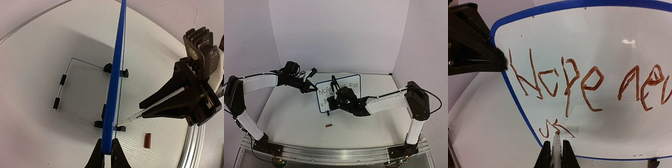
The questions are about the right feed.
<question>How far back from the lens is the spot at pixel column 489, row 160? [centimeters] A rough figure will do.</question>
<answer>22 cm</answer>
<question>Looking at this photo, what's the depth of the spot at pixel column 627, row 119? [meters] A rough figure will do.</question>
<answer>0.10 m</answer>
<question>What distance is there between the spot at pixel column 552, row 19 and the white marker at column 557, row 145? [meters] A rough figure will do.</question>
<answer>0.10 m</answer>
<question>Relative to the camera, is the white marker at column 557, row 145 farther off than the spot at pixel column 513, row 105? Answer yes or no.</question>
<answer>no</answer>
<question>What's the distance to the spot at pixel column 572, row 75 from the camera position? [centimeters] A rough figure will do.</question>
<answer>9 cm</answer>
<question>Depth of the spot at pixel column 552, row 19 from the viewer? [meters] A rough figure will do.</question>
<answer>0.07 m</answer>
